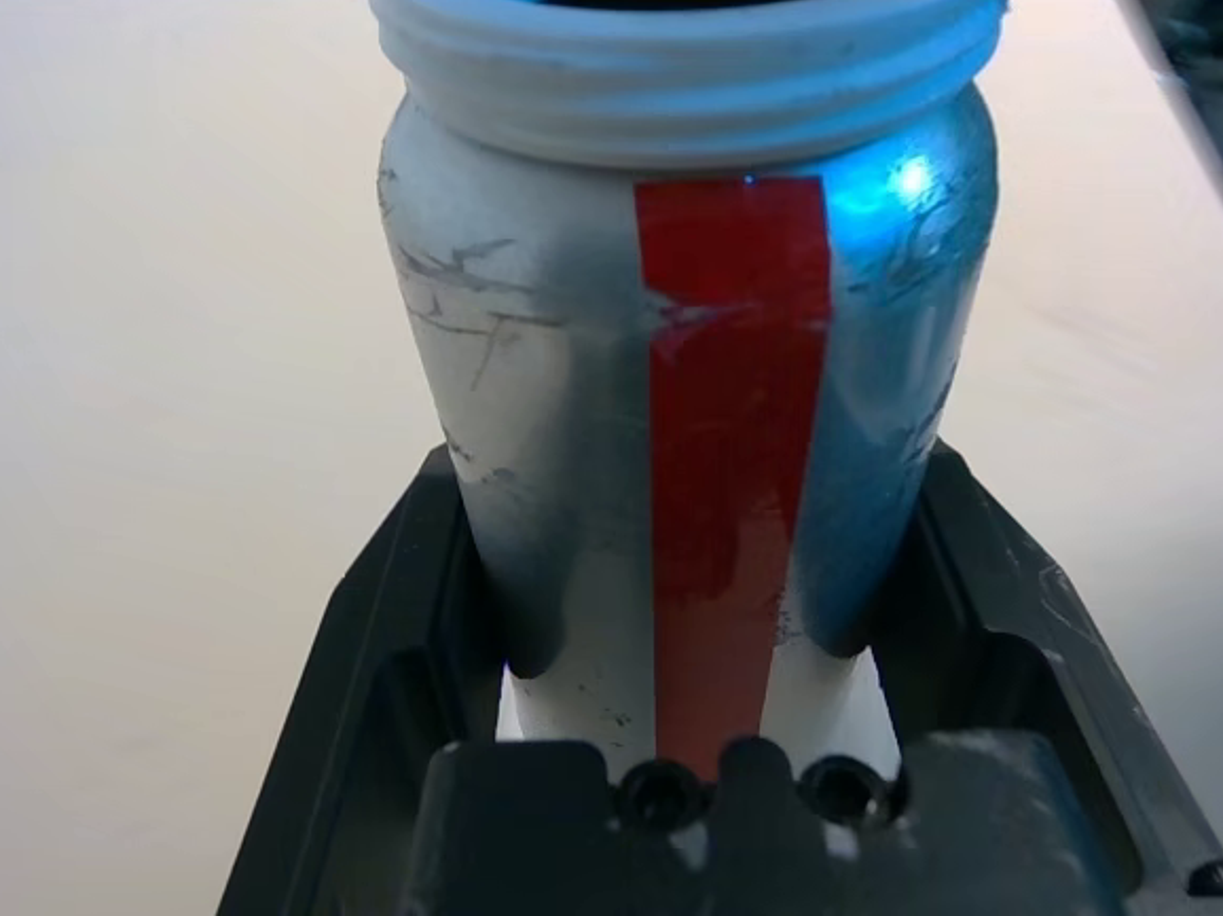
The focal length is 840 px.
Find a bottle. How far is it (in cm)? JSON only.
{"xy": [688, 159], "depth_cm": 5.4}
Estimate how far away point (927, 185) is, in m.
0.059
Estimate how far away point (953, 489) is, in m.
0.093
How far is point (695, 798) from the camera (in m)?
0.060
